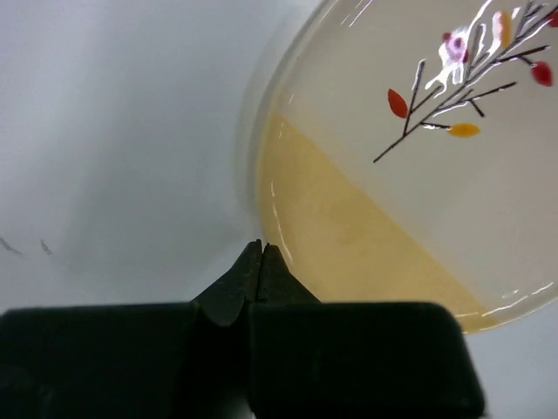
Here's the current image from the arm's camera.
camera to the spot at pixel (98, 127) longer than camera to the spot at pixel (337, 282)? no
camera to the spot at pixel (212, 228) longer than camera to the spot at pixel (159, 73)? yes
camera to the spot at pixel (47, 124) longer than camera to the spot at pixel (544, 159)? no
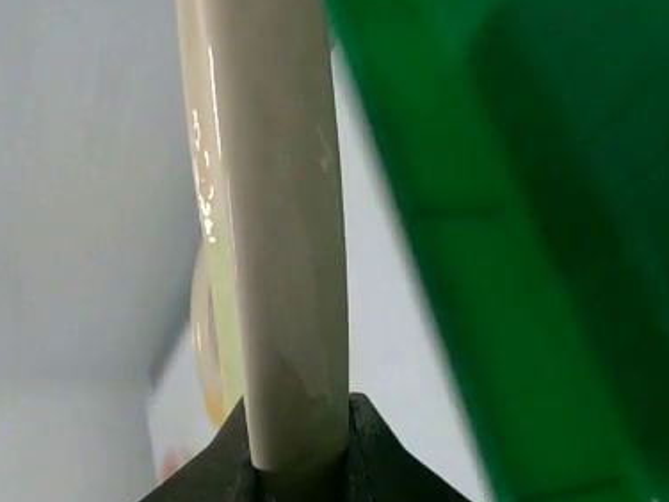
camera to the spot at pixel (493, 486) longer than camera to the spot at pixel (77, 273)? no
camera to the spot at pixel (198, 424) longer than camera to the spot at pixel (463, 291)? yes
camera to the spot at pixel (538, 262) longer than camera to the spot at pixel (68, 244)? no
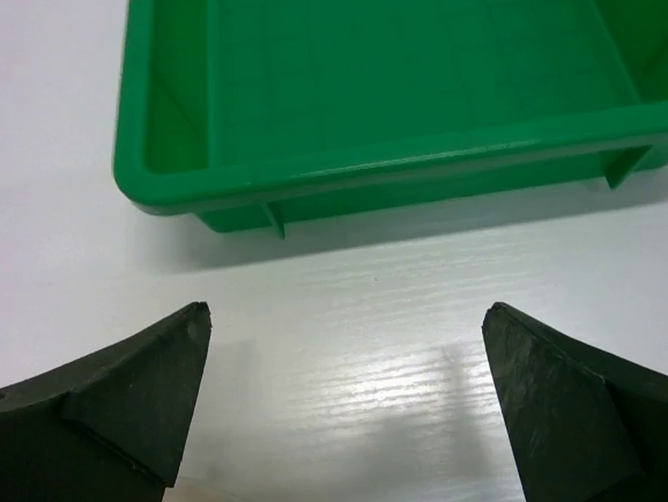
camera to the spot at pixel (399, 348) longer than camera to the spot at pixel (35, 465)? yes
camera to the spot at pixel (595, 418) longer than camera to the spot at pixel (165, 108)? no
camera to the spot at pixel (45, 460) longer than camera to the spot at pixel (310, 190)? no
